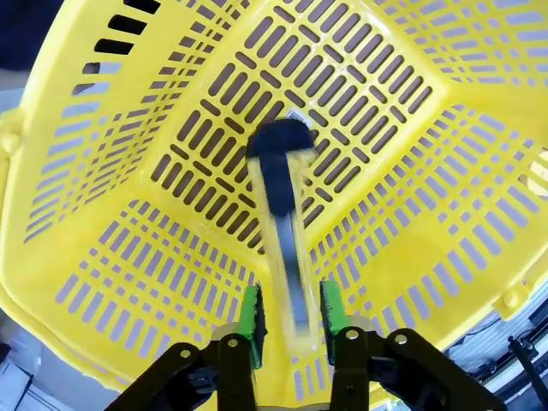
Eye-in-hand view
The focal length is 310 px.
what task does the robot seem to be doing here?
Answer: picking or placing an item in a basket
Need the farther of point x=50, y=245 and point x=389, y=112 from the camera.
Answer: It's point x=389, y=112.
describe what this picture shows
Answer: A black gripper with green parts on its fingers is over a yellow slotted plastic basket, with a long, narrow, dark-ended item between the fingers.
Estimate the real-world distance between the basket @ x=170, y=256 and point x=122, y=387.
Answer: Somewhere around 12.9 cm.
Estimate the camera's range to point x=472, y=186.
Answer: Point x=472, y=186 sits about 18.8 cm away.
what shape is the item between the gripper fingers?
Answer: It's long and narrow, with a wider dark end.
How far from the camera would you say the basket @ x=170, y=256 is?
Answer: It's 27.3 cm away.
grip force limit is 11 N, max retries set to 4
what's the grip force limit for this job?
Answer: The grip force limit is 11 N.
